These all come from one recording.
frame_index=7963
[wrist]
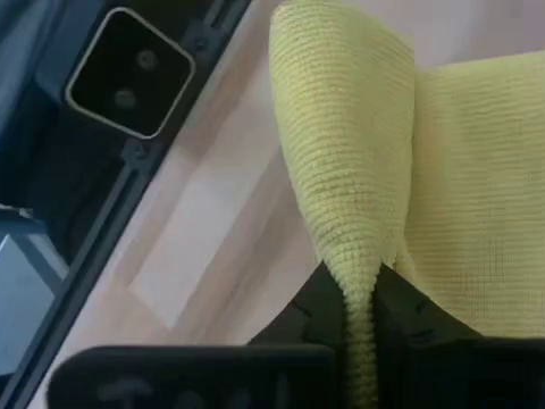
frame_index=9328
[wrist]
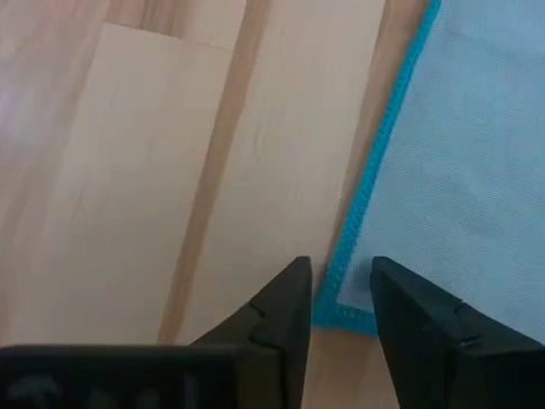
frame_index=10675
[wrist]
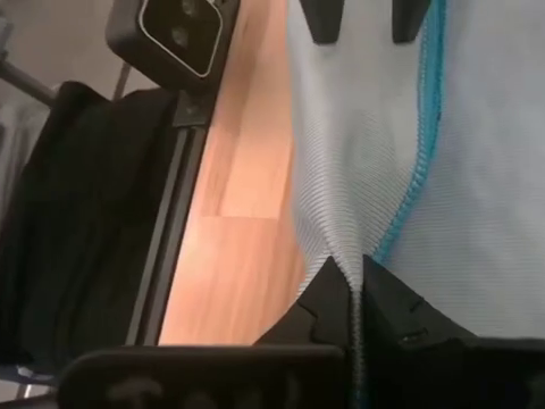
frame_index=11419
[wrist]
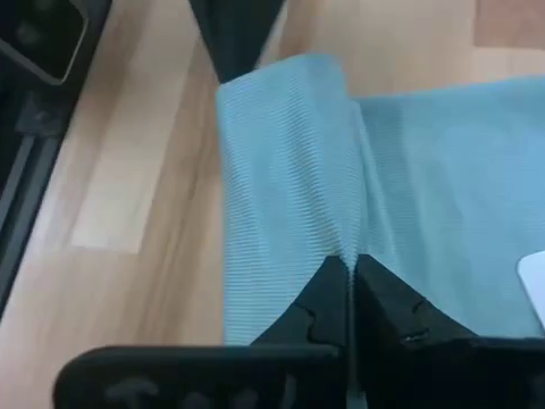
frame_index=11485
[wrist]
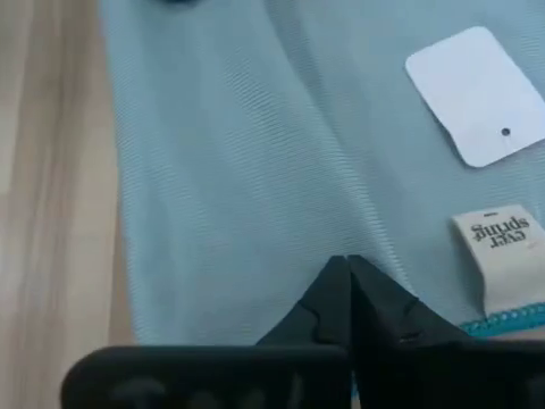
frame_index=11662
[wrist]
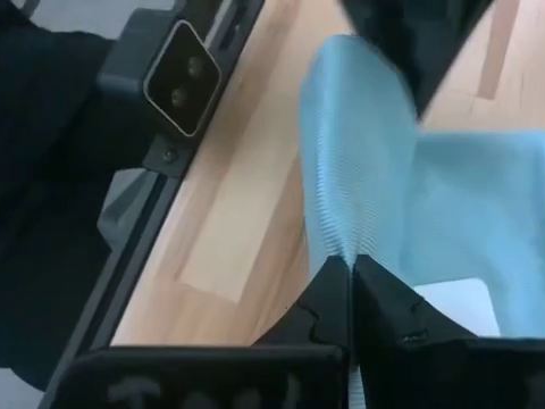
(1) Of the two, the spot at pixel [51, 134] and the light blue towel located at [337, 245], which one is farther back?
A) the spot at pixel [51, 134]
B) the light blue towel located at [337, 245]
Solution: A
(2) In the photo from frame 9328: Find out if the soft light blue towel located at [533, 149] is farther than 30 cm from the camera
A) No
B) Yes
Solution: A
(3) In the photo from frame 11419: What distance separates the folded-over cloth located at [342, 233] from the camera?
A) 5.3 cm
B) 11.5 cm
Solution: B
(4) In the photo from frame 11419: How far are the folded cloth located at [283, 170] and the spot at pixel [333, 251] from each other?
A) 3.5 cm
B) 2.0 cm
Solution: A
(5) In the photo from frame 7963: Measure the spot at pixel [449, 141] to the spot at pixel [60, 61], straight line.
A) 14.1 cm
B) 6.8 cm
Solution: A
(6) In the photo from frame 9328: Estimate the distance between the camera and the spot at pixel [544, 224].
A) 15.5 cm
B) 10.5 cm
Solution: B
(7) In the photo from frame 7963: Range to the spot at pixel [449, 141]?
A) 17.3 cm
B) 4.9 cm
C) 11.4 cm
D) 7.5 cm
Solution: C
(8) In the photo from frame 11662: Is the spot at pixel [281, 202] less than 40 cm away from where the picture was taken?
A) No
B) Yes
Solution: B
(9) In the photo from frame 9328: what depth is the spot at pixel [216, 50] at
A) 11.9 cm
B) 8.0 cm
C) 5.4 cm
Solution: A
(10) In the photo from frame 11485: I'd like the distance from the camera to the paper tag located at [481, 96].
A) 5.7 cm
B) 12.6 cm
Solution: B
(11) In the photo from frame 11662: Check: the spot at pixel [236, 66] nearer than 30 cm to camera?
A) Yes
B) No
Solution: A
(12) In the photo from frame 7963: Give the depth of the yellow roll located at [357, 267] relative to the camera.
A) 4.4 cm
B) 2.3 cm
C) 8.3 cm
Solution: C
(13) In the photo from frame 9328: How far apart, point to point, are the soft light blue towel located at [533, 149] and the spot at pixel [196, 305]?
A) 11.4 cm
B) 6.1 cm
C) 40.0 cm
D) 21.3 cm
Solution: A
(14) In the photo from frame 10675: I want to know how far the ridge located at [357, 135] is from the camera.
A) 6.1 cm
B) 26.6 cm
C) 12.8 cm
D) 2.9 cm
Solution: C
